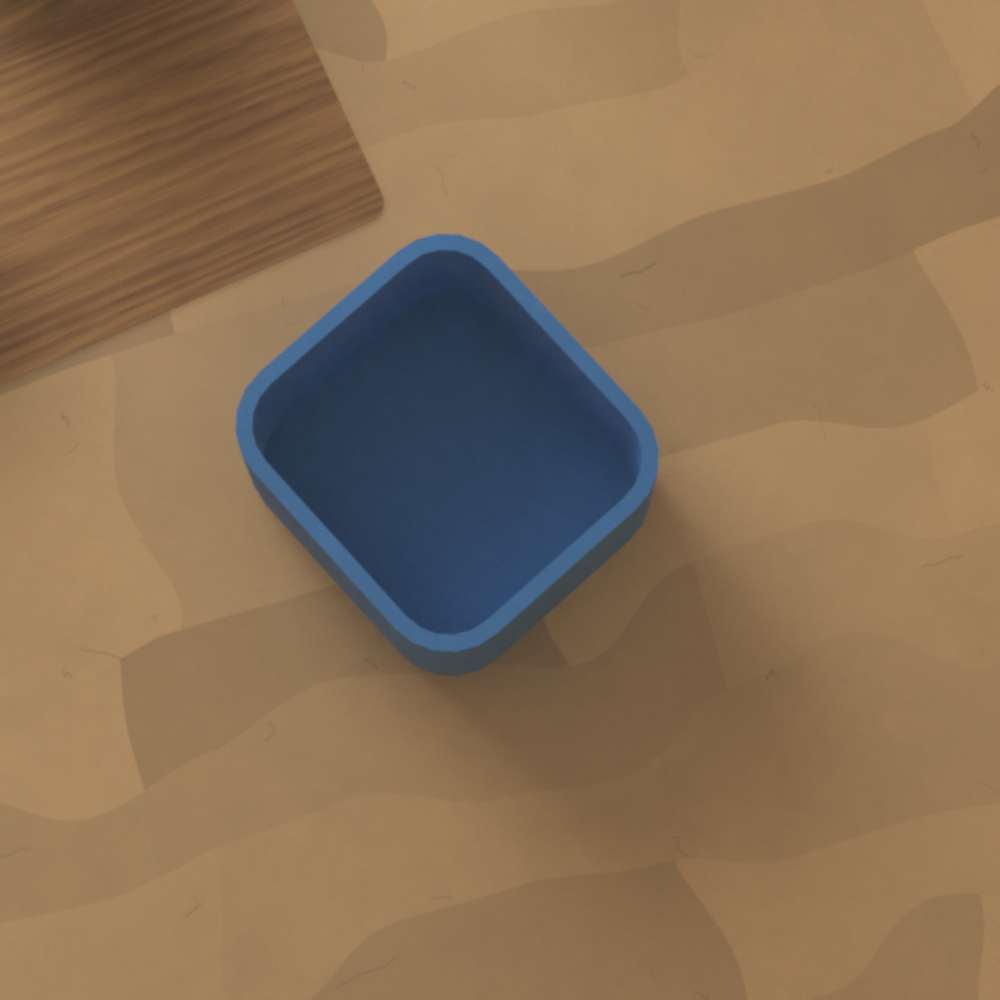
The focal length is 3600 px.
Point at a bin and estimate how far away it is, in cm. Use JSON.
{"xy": [448, 453], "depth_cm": 142.6}
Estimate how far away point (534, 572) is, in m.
1.42
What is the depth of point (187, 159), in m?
1.45
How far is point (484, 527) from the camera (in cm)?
142.1
